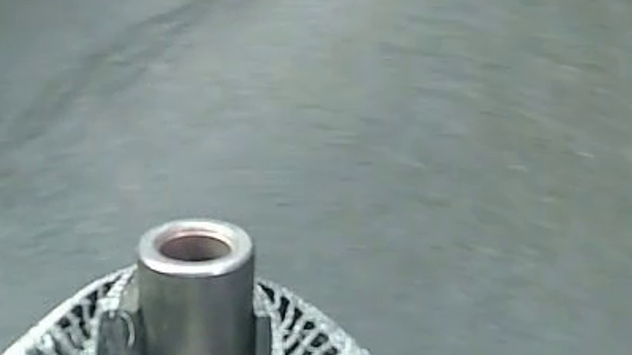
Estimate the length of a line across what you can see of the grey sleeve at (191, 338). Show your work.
Real size ≈ 2.1 cm
Opposite edges: (133, 338), (254, 338)
Size in the image = 254 - 133 = 121 px
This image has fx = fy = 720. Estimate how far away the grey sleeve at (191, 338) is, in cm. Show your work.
Distance from the camera = focal length × real size / size in the image = 720 × 2.1 / 121 = 12.5 cm
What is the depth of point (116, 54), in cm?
23.8
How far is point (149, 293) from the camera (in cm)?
12.1
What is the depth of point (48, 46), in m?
0.241
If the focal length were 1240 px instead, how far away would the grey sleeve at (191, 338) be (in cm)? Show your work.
Distance from the camera = focal length × real size / size in the image = 1240 × 2.1 / 121 = 21.5 cm
